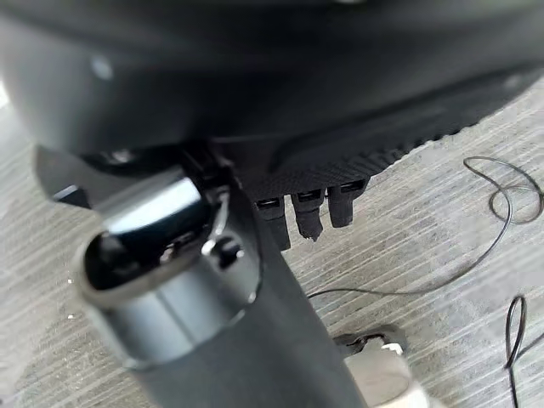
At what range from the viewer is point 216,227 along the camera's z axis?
0.055 metres

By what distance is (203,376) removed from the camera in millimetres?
56

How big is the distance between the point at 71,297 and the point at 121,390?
0.304 meters

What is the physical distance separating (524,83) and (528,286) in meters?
0.631

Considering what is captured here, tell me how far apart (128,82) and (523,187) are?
71.3cm

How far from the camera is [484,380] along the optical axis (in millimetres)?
477

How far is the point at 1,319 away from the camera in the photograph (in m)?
0.821

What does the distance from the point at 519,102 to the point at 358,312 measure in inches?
22.14

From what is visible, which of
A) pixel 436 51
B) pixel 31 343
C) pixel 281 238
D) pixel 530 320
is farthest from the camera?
pixel 31 343

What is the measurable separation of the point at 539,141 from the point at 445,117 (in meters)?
0.687

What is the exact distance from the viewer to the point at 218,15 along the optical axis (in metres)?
0.039

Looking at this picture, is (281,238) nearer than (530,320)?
Yes

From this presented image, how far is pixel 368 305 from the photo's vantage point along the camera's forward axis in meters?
0.551

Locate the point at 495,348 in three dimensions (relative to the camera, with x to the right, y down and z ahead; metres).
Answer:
(0.426, 0.258, 0.484)

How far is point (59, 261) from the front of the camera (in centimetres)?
78.6

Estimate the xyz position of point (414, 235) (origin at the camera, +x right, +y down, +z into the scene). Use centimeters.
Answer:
(30.8, 4.7, 55.2)

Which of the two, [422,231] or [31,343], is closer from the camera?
[422,231]

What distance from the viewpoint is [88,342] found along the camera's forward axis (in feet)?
2.308

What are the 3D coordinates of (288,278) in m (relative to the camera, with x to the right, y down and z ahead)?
(0.005, 0.017, 0.068)

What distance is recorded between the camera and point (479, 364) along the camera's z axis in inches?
19.10

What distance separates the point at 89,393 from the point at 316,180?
0.913 metres

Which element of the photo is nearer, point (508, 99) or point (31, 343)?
point (508, 99)

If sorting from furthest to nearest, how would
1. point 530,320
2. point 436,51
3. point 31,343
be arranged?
point 31,343 > point 530,320 > point 436,51
